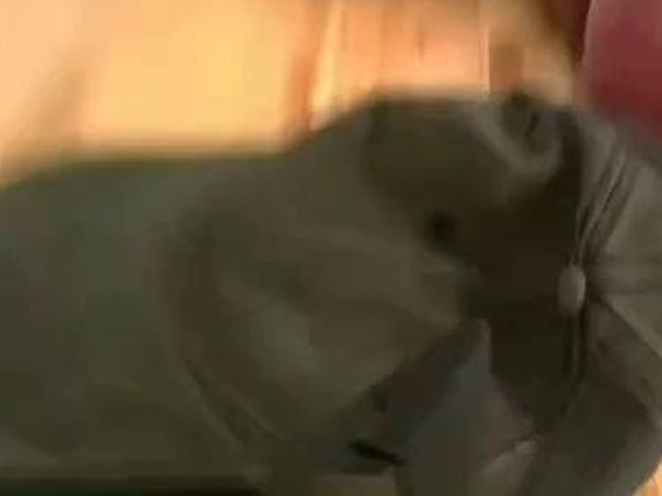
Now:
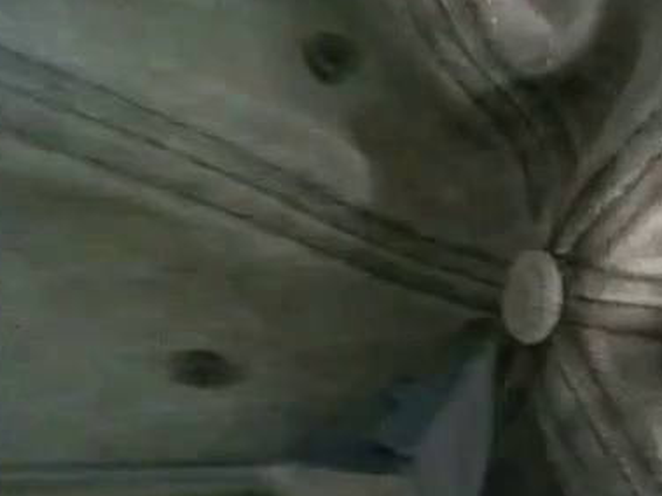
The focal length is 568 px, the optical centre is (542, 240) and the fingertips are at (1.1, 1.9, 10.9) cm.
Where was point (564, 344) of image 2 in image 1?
[596, 306]
